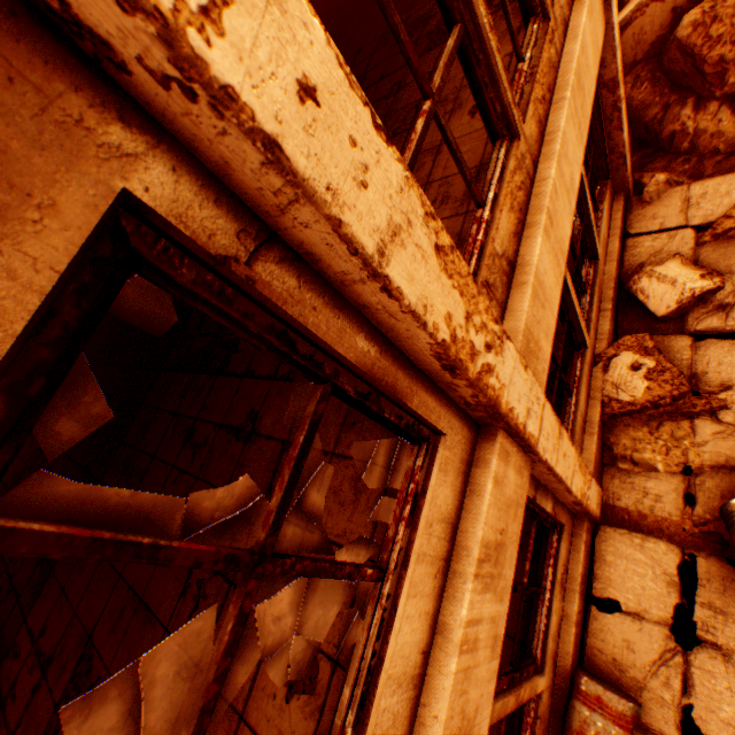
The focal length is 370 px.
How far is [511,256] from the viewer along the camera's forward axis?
8.07 feet

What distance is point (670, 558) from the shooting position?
392cm

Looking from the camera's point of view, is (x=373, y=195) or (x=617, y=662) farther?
(x=617, y=662)

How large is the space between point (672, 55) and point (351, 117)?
23.3 ft

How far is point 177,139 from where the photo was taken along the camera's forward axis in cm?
82

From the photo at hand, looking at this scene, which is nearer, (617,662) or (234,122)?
(234,122)

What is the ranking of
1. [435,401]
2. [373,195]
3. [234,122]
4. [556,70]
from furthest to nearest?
[556,70]
[435,401]
[373,195]
[234,122]

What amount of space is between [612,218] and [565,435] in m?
4.55

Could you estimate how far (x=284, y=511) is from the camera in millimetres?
1184

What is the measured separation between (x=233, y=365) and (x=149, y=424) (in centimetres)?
165

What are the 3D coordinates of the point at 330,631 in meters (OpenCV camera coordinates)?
(-0.22, 1.57, 2.18)

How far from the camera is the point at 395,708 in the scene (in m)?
1.56

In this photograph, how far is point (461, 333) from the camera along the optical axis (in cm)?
148

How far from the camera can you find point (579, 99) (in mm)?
3287

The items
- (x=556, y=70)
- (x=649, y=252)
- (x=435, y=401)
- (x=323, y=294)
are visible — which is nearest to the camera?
(x=323, y=294)

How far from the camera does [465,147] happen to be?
3.59m

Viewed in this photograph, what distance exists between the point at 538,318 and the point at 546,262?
445 mm

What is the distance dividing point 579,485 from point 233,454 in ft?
10.8

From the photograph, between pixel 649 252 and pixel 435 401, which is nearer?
pixel 435 401

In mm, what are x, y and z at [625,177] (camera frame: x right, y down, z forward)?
(3924, -2893, 5594)

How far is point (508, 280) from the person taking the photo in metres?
2.42

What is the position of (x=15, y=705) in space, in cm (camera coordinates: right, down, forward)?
(-357, 343, 373)

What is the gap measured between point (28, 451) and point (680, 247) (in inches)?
481
